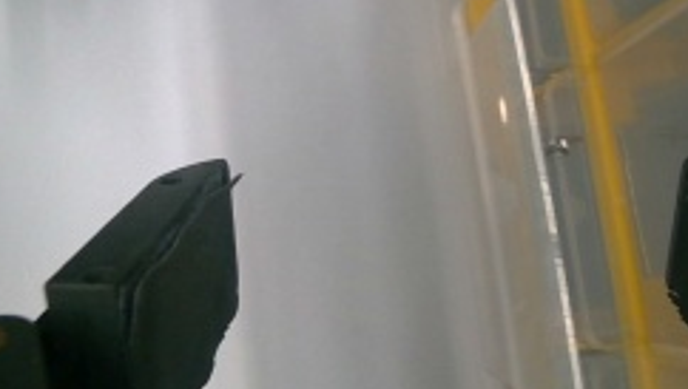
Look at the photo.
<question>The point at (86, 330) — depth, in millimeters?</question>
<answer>66 mm</answer>
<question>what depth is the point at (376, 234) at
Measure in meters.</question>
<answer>0.342 m</answer>
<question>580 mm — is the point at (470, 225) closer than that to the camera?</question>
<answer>Yep</answer>
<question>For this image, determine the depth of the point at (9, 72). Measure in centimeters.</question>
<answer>32.8 cm</answer>
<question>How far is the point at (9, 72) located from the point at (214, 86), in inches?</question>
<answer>4.0 in</answer>
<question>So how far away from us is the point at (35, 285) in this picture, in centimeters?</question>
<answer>31.9 cm</answer>
